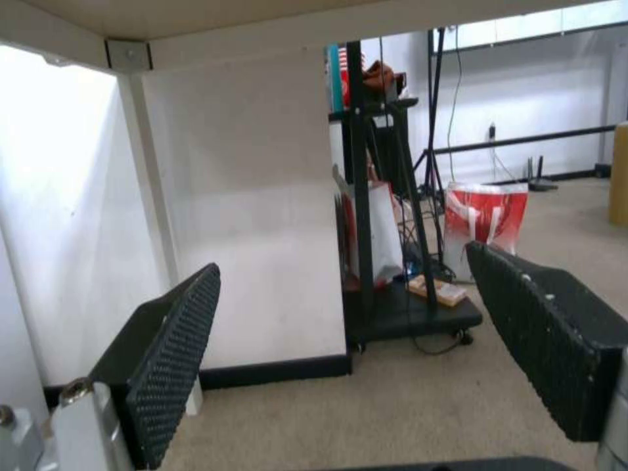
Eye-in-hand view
> For this image, determine the depth of the surface at (582, 157).
Maybe 2.8 m.
> Judge whether the surface at (566, 167) lies more than 1.3 m away from the camera. True or false?
True.
> does the surface at (492, 50) sit closer to the lens than the surface at (221, 136) does
True or false?
False.
> From this vantage point, how far off is the surface at (569, 42)?
That's 2.7 m.
> Looking at this photo, is the surface at (563, 191) or the surface at (83, 156) farther from where the picture was taken?
The surface at (563, 191) is more distant.
> Can you measure the surface at (83, 156) to the surface at (582, 157)?
About 3.6 m.
> What is the true 3D distance from the surface at (563, 191) to the surface at (569, 42)?
About 1.0 m.
> Distance from the surface at (492, 50) to the surface at (566, 167)?
approx 1.0 m
